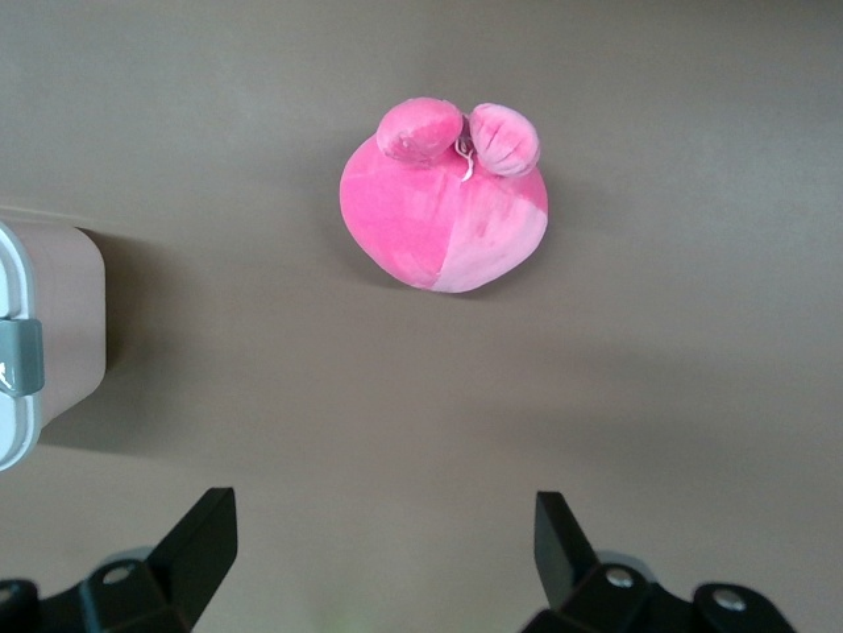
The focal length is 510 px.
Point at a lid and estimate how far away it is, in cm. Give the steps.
Location: (21, 346)
Edges: (22, 244), (22, 458)
Apparent size = 458 - 244 = 214 px
Physical size ~ 18.8 cm
Distance from the camera = focal length * physical size / apparent size = 510 * 18.8 / 214 = 44.8 cm
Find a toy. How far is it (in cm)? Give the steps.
Location: (443, 194)
Edges: (340, 195), (545, 195)
Apparent size = 545 - 340 = 205 px
Physical size ~ 17.4 cm
Distance from the camera = focal length * physical size / apparent size = 510 * 17.4 / 205 = 43.3 cm
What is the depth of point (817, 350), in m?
0.540
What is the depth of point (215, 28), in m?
0.498
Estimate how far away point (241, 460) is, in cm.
59.6
